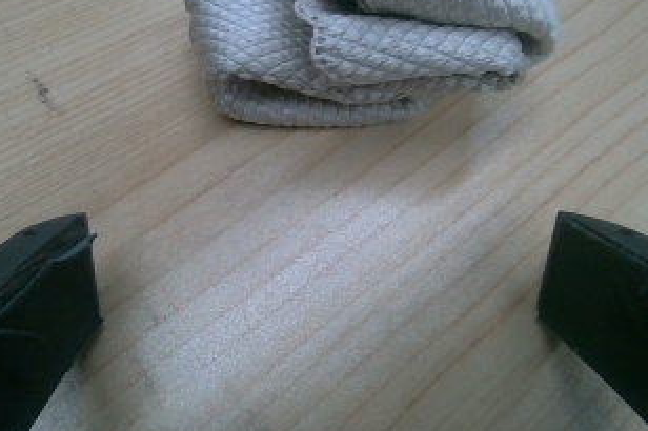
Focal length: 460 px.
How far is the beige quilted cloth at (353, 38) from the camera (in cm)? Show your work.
Physical size ≈ 7.1 cm
Opposite edges: (192, 38), (556, 38)
Size in pixels = 556 - 192 = 364 px
Distance = focal length · physical size / size in pixels = 460 · 7.1 / 364 = 9.0 cm
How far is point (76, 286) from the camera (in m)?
0.08
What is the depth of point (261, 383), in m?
0.09
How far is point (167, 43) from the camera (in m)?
0.13
